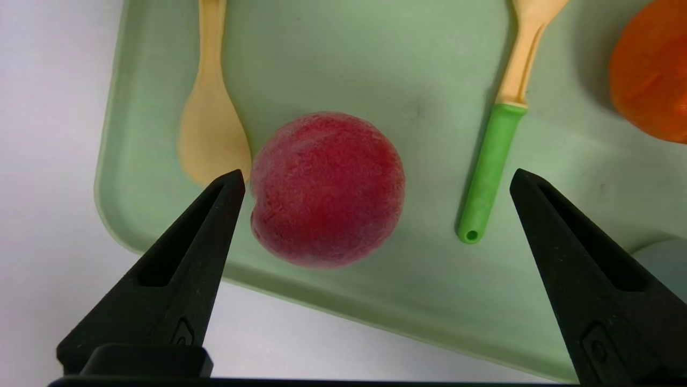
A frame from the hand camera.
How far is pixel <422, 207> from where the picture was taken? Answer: 7.8 in
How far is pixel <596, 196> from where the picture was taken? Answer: 7.6 in
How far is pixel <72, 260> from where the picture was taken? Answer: 8.6 in
